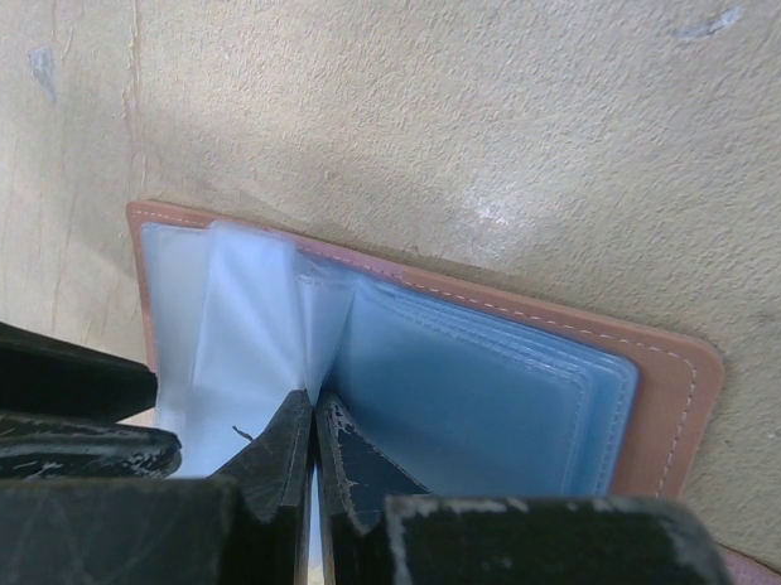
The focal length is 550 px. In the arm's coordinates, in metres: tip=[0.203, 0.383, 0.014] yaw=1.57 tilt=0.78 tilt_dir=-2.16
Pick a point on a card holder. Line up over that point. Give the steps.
Card holder: pixel (674, 378)
Where the gripper would land: (330, 397)
Gap right in the image ≈ 0.076 m
Gap up in the image ≈ 0.035 m
Image right, in the arm's axes = (cos(yaw), sin(yaw)) = (cos(1.57), sin(1.57)) = (0.001, 1.000)
Image up, in the arm's axes = (-sin(yaw), cos(yaw)) = (-1.000, 0.001)
Move = gap right × image right + gap up × image up = 0.076 × (0.001, 1.000) + 0.035 × (-1.000, 0.001) = (-0.035, 0.076) m
Target = tip + move = (0.203, 0.383) + (-0.035, 0.076) = (0.168, 0.459) m
Distance to move = √((-0.035)² + 0.076²) = 0.084 m
Lined up to begin with (within 0.02 m)? 0.084 ≥ 0.02, so no
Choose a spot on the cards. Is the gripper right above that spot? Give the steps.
Cards: pixel (485, 390)
Where the gripper would land: (330, 397)
Gap right in the image ≈ 0.046 m
Gap up in the image ≈ 0.024 m
Image right, in the arm's axes = (cos(yaw), sin(yaw)) = (cos(1.57), sin(1.57)) = (0.001, 1.000)
Image up, in the arm's axes = (-sin(yaw), cos(yaw)) = (-1.000, 0.001)
Move = gap right × image right + gap up × image up = 0.046 × (0.001, 1.000) + 0.024 × (-1.000, 0.001) = (-0.024, 0.046) m
Target = tip + move = (0.203, 0.383) + (-0.024, 0.046) = (0.179, 0.429) m
Distance to move = √((-0.024)² + 0.046²) = 0.052 m
Lined up (within 0.02 m)? 0.052 ≥ 0.02, so no
